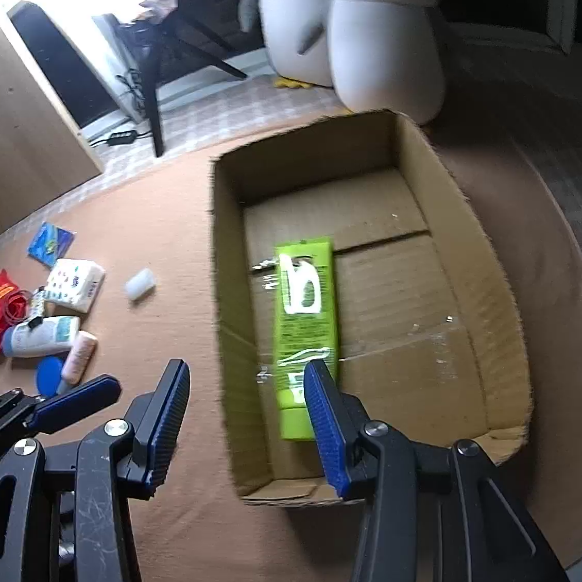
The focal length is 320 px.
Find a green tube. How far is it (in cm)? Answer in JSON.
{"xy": [306, 320], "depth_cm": 21.5}
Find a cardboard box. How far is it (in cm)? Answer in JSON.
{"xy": [496, 289], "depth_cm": 14.6}
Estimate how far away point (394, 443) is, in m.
0.068
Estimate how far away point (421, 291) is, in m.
0.209
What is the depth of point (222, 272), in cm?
21.5
